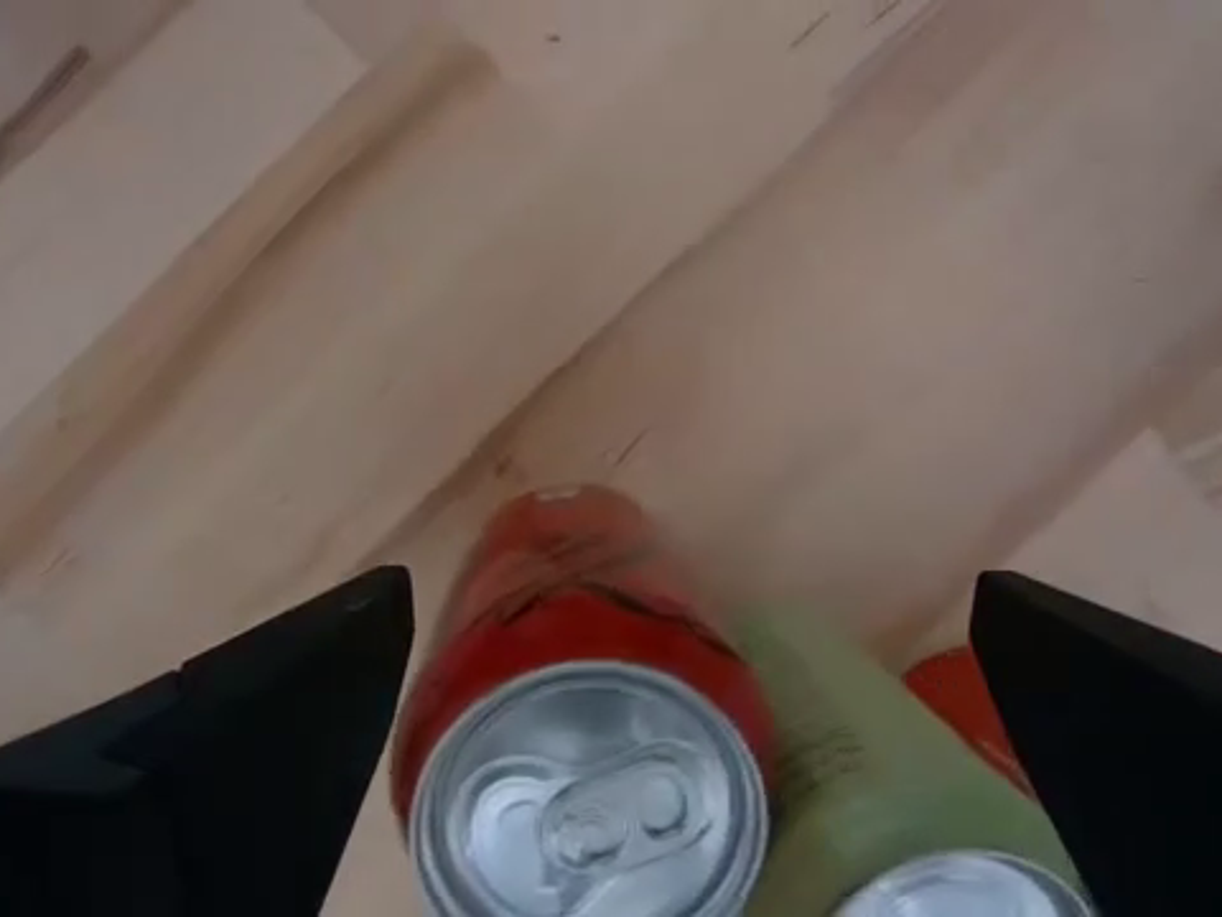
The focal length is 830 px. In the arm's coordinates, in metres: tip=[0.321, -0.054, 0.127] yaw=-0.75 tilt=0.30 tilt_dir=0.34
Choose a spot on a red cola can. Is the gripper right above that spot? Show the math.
Red cola can: pixel (584, 729)
Going straight down, the gripper lands at: (640, 541)
Gap right in the picture ~ -0.014 m
Gap up in the picture ~ -0.021 m
Picture right, in the arm's axes = (cos(yaw), sin(yaw)) = (cos(-0.75), sin(-0.75)) = (0.732, -0.682)
Picture up, in the arm's axes = (-sin(yaw), cos(yaw)) = (0.682, 0.732)
Move = gap right * picture right + gap up * picture up = -0.014 * (0.732, -0.682) + (-0.021) * (0.682, 0.732) = (-0.025, -0.006) m
Target = tip + move = (0.321, -0.054) + (-0.025, -0.006) = (0.296, -0.060) m
Distance to move = sqrt((-0.025)**2 + (-0.006)**2) = 0.026 m
Lined up (within 0.02 m)? 0.026 >= 0.02, so no
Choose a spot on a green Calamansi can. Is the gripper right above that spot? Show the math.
Green Calamansi can: pixel (912, 836)
Going straight down, the gripper lands at: (640, 541)
Gap right in the picture ~ 0.041 m
Gap up in the picture ~ -0.045 m
Picture right, in the arm's axes = (cos(yaw), sin(yaw)) = (cos(-0.75), sin(-0.75)) = (0.732, -0.682)
Picture up, in the arm's axes = (-sin(yaw), cos(yaw)) = (0.682, 0.732)
Move = gap right * picture right + gap up * picture up = 0.041 * (0.732, -0.682) + (-0.045) * (0.682, 0.732) = (-0.001, -0.061) m
Target = tip + move = (0.321, -0.054) + (-0.001, -0.061) = (0.320, -0.115) m
Distance to move = sqrt((-0.001)**2 + (-0.061)**2) = 0.061 m
Lined up (within 0.02 m)? 0.061 >= 0.02, so no
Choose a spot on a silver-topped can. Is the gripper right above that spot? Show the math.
Silver-topped can: pixel (589, 806)
Going straight down, the gripper lands at: (640, 541)
Gap right in the picture ~ -0.014 m
Gap up in the picture ~ -0.033 m
Picture right, in the arm's axes = (cos(yaw), sin(yaw)) = (cos(-0.75), sin(-0.75)) = (0.732, -0.682)
Picture up, in the arm's axes = (-sin(yaw), cos(yaw)) = (0.682, 0.732)
Move = gap right * picture right + gap up * picture up = -0.014 * (0.732, -0.682) + (-0.033) * (0.682, 0.732) = (-0.033, -0.015) m
Target = tip + move = (0.321, -0.054) + (-0.033, -0.015) = (0.288, -0.069) m
Distance to move = sqrt((-0.033)**2 + (-0.015)**2) = 0.036 m
Lined up (within 0.02 m)? 0.036 >= 0.02, so no
